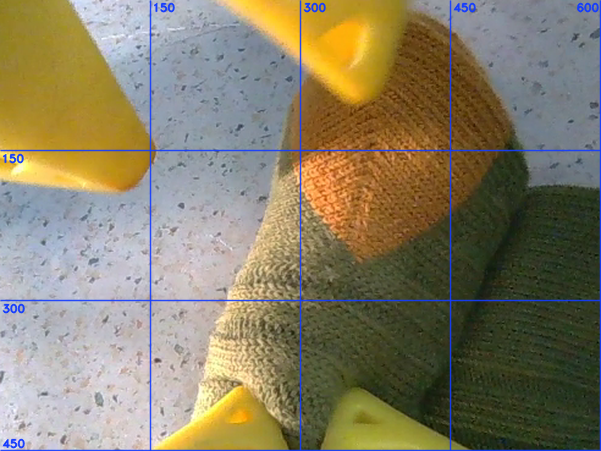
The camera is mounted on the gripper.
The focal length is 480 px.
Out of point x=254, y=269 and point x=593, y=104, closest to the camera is point x=254, y=269.
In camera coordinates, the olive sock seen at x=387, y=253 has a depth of 0.09 m.
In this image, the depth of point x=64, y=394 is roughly 0.14 m.
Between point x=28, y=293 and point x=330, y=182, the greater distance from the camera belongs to point x=28, y=293.
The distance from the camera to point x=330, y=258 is 0.09 m.
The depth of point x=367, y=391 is 0.09 m.
